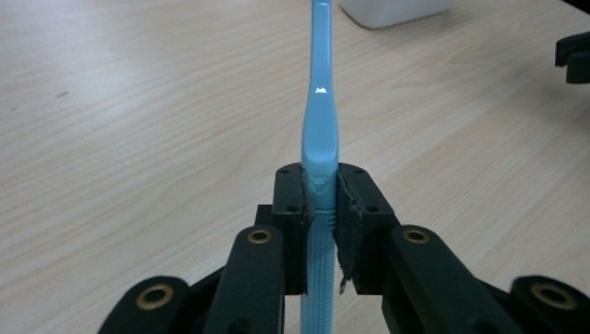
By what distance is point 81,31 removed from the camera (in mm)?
283

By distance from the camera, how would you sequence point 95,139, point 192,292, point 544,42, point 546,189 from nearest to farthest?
1. point 192,292
2. point 95,139
3. point 546,189
4. point 544,42

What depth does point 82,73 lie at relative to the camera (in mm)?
254

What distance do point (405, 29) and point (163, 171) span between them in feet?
1.007

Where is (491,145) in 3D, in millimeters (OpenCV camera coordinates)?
(172, -19, 263)

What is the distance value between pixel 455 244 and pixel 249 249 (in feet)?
0.624

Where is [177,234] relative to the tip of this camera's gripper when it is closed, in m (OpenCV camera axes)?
(-0.083, 0.035, 0.075)

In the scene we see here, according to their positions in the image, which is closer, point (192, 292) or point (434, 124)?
point (192, 292)

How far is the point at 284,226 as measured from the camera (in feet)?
0.238

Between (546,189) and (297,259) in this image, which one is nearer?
(297,259)

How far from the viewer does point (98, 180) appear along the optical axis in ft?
0.662

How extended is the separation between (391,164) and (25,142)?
0.879ft

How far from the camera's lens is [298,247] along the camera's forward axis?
0.242ft

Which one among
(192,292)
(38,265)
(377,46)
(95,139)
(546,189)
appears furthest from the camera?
(377,46)

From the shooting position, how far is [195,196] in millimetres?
203

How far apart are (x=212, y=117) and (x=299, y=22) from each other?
0.541 ft

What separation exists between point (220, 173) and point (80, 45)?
192 mm

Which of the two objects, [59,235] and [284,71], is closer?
[59,235]

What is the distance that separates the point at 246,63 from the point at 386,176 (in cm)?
16.5

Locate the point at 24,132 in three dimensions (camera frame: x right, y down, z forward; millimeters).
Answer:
(-195, -25, 215)

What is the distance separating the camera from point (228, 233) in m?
0.192

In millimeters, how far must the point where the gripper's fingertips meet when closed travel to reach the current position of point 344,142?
138

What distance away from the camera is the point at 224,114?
0.246 m

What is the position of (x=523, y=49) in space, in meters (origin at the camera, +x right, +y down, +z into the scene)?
(0.271, -0.140, 0.355)

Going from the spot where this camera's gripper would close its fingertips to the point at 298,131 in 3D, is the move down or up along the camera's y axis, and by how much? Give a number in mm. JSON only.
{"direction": "up", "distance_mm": 36}

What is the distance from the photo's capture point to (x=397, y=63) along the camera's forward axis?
0.311 m

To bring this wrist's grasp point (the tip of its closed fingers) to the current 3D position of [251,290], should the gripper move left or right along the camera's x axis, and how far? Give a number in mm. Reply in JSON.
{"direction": "left", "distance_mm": 17}
